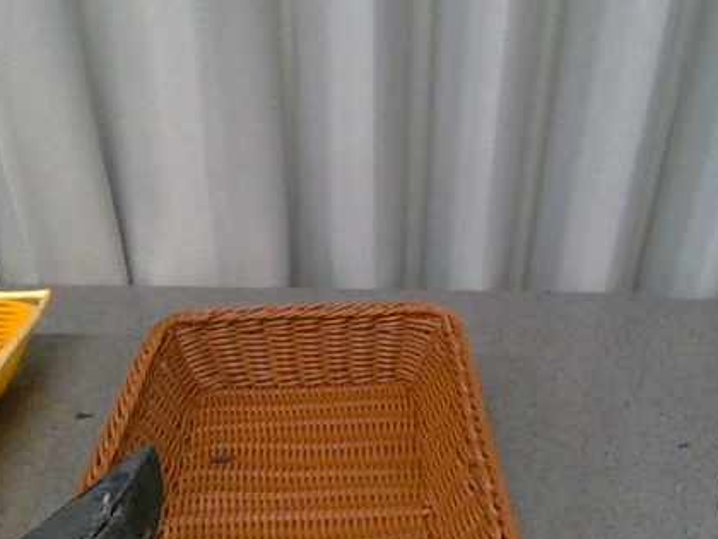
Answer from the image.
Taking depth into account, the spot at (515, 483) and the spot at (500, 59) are 14 in apart.
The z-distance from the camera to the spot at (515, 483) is 18 in.
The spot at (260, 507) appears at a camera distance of 17 in.
